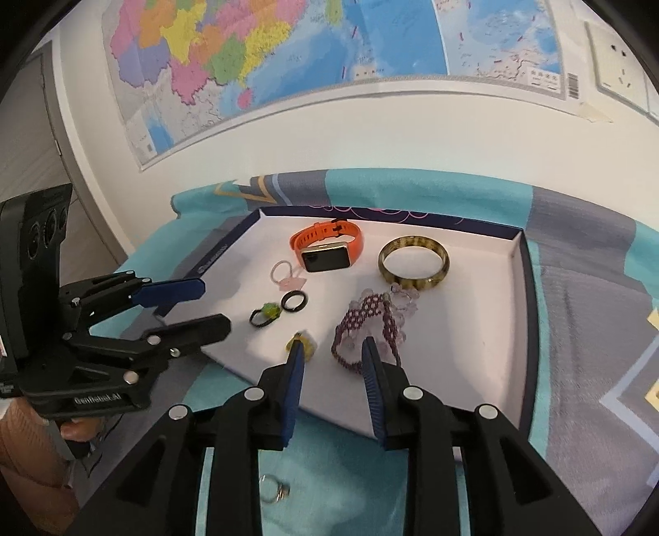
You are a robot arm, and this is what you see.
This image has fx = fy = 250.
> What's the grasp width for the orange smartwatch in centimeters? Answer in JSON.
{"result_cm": 6.3}
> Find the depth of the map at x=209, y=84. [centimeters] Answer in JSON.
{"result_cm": 27.8}
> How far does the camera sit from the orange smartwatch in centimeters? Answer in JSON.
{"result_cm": 21.7}
